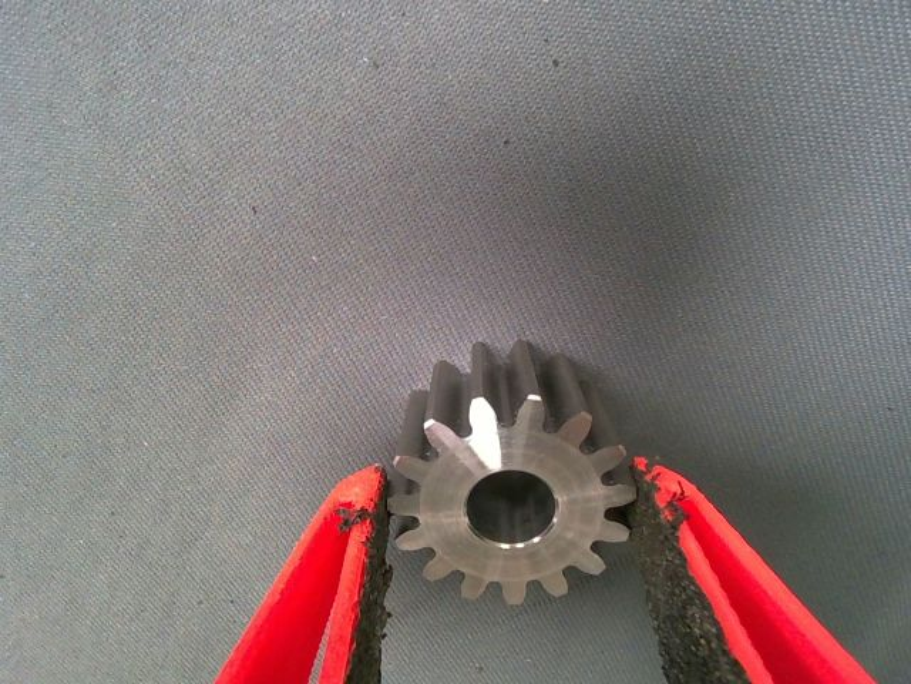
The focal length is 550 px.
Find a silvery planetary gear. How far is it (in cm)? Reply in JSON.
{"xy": [510, 459], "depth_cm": 8.4}
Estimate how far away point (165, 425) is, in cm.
11.4
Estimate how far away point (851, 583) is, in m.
0.13
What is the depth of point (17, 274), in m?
0.10
